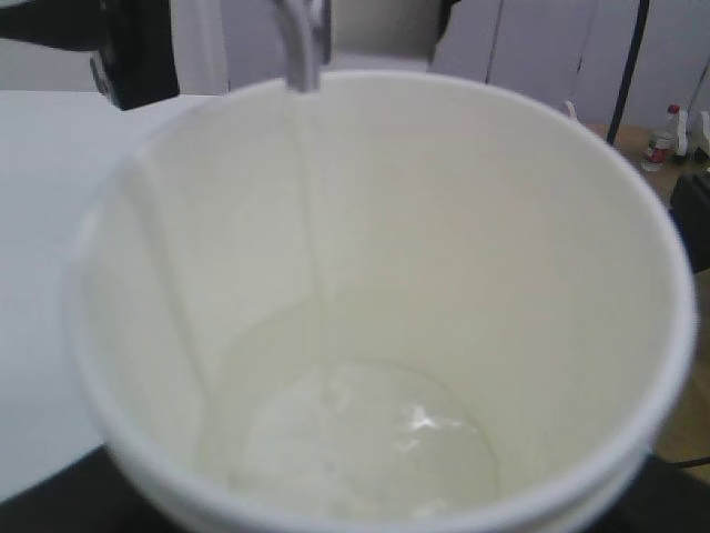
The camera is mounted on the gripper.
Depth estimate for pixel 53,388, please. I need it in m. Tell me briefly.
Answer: Roughly 0.26 m.
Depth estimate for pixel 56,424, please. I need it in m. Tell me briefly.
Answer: Roughly 0.25 m.
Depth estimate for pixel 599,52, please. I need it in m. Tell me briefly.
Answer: Roughly 1.34 m.
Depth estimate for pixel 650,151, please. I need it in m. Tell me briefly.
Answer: Roughly 1.50 m.
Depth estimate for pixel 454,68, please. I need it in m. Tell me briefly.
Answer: Roughly 1.36 m.
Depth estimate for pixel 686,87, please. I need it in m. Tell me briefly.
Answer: Roughly 1.46 m.
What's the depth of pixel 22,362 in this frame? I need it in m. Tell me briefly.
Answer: Looks like 0.27 m.
